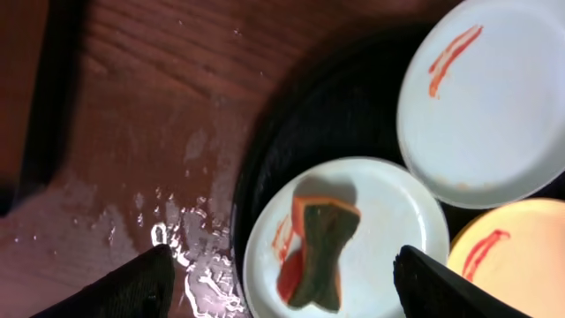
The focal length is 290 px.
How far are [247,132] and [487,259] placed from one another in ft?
0.88

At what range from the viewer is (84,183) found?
0.23 m

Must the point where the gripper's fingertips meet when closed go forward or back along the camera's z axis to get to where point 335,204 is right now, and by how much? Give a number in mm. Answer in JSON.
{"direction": "forward", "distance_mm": 131}

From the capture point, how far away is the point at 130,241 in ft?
0.78

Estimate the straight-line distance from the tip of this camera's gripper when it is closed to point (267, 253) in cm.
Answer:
16.5

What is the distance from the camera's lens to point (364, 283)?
271 millimetres

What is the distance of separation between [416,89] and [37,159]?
288 mm

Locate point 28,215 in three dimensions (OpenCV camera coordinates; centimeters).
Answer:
(-20.1, 4.4, 22.3)

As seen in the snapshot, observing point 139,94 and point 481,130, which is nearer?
point 139,94

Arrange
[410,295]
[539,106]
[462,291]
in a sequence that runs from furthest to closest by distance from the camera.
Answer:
[539,106], [410,295], [462,291]

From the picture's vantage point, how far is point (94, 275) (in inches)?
9.29

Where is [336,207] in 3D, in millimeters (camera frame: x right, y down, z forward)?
(40, 37, 225)

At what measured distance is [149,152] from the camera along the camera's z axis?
23.1 centimetres

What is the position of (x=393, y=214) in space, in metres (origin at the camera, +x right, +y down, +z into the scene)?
(0.100, 0.051, 0.265)

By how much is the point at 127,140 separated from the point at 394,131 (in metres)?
0.23

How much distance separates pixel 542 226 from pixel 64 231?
43.9 centimetres

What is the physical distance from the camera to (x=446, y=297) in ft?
0.22

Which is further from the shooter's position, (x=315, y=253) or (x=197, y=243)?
(x=197, y=243)

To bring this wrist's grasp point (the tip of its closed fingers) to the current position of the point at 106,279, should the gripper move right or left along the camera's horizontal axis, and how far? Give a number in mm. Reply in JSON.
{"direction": "left", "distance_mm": 43}

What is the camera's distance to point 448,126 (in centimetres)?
25.4

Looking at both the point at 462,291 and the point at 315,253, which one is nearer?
the point at 462,291

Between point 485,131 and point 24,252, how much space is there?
405 mm

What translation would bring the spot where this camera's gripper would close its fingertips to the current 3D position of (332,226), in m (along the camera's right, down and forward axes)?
(0.038, 0.019, 0.129)

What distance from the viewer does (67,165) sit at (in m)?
0.22

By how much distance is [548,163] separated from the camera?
25.8 cm

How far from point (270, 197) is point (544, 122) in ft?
0.84

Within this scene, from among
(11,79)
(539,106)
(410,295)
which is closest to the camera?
(410,295)
